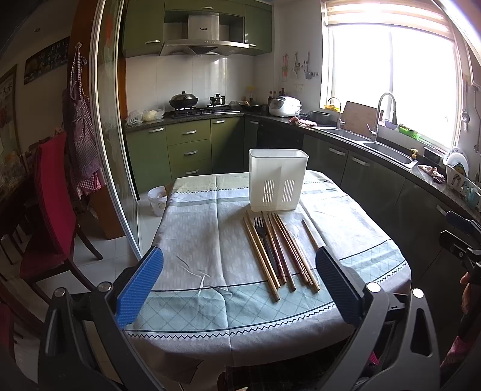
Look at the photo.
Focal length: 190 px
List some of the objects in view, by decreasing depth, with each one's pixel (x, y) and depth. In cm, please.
1. white rice cooker: [281, 106]; 160.4 cm
2. white trash bin: [157, 198]; 152.5 cm
3. wooden cutting board: [356, 116]; 127.4 cm
4. stainless steel sink: [353, 137]; 123.1 cm
5. black fork: [260, 226]; 44.8 cm
6. white trash bin: [276, 176]; 44.6 cm
7. wooden chopstick: [270, 234]; 42.1 cm
8. wooden chopstick: [295, 259]; 35.4 cm

